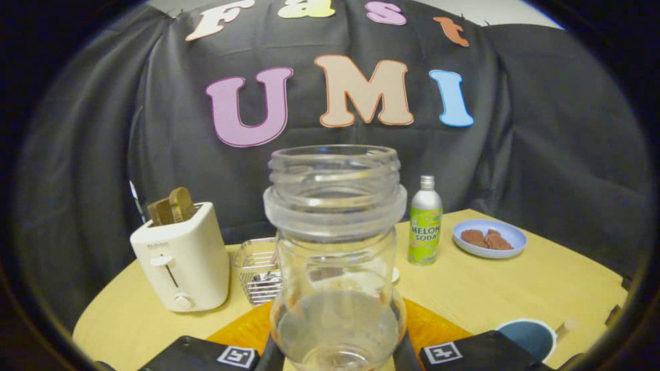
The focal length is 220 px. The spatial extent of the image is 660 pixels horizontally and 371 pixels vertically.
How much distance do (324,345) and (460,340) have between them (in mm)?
61

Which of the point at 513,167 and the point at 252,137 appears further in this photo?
the point at 513,167

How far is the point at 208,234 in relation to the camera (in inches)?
12.31

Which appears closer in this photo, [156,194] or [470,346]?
[470,346]

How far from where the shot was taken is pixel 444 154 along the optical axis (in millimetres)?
775

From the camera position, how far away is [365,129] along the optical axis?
72.1 cm

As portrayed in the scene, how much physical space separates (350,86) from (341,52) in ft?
0.579

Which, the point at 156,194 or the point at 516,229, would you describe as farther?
the point at 156,194

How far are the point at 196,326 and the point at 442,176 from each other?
91.0cm

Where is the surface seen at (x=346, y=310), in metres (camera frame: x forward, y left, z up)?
(0.076, -0.006, -0.059)

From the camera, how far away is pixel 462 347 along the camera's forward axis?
0.164 ft

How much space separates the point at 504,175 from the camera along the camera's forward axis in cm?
79.1

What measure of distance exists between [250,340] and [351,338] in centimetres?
4.9

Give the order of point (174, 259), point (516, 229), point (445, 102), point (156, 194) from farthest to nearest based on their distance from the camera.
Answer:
point (445, 102)
point (156, 194)
point (516, 229)
point (174, 259)

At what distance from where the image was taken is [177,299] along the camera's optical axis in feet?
0.707

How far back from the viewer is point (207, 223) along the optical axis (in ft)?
1.072

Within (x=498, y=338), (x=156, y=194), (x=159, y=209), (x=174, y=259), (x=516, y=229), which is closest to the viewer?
(x=498, y=338)

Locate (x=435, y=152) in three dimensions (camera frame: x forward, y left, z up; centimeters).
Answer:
(77.0, -40.3, 15.7)

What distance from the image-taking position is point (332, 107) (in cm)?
69.2

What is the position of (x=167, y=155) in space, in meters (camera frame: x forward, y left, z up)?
(0.585, 0.555, 0.140)

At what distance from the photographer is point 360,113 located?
0.710m

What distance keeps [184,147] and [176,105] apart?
191 millimetres

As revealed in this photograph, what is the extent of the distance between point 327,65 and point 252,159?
0.458 m
